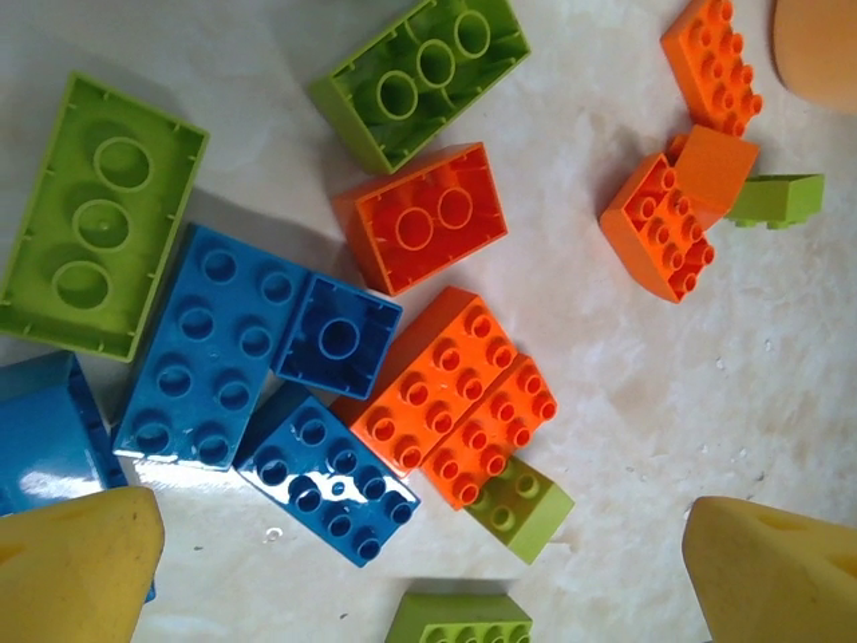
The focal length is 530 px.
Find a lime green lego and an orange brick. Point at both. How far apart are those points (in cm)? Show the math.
Lime green lego: pixel (121, 164), depth ≈ 12.8 cm
Orange brick: pixel (498, 425), depth ≈ 21.6 cm
Offset in the image plane ≈ 13.3 cm
Depth offset = 21.6 - 12.8 = 8.8 cm
Straight-line distance = √(offset in the image plane² + depth offset²) = √(13.3² + 8.8²) = 15.9 cm
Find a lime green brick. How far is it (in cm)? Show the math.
Location: (522, 505)
Edges: (489, 482), (554, 534)
Span in pixels = √((554 - 489)² + (534 - 482)²) = 83 px
Actual span ≈ 3.2 cm
Depth = focal length × actual span / span in pixels = 530 × 3.2 / 83 = 20.4 cm
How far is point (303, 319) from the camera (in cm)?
15.5
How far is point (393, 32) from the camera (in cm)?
14.3
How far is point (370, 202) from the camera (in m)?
0.155
